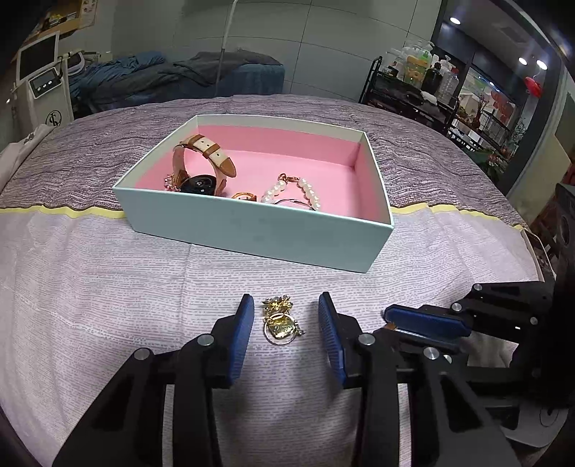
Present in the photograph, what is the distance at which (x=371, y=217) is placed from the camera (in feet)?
0.534

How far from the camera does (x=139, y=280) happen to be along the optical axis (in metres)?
0.130

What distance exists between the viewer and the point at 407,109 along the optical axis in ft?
2.076

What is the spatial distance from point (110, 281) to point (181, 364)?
0.114 m

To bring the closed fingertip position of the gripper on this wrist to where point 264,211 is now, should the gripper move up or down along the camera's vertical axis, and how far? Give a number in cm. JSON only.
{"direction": "up", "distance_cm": 5.2}

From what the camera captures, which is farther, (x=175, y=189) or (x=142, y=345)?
(x=175, y=189)

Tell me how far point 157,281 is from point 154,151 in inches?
4.71

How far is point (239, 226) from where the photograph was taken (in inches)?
5.37

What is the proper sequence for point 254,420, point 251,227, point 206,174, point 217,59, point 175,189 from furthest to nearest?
point 217,59 > point 206,174 > point 175,189 > point 251,227 > point 254,420

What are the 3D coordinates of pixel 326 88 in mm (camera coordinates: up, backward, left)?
(978, -1141, -254)

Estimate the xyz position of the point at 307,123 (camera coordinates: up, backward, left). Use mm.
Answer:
(130, -215, -23)

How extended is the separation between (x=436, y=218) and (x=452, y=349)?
0.164 metres

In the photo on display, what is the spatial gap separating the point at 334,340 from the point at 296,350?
1.74 inches

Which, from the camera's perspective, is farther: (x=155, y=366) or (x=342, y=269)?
(x=342, y=269)

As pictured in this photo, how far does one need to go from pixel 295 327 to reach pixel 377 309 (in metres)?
0.057

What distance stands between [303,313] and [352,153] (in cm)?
18.9

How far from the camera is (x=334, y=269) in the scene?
155 millimetres

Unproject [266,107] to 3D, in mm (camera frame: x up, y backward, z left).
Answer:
(263, -370, 41)

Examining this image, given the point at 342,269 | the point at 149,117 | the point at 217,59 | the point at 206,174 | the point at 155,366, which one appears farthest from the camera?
the point at 217,59

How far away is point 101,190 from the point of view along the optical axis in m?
0.184

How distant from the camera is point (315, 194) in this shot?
0.652 ft

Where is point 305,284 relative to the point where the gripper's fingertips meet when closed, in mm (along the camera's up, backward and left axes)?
(6, -15, -13)

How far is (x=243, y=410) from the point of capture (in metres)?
0.090

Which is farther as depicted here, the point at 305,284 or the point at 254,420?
the point at 305,284

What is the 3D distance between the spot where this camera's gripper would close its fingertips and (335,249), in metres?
0.044

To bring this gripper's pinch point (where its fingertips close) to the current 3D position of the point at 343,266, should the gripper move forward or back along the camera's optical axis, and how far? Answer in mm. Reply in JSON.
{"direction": "forward", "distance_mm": 20}

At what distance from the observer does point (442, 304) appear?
0.136 m
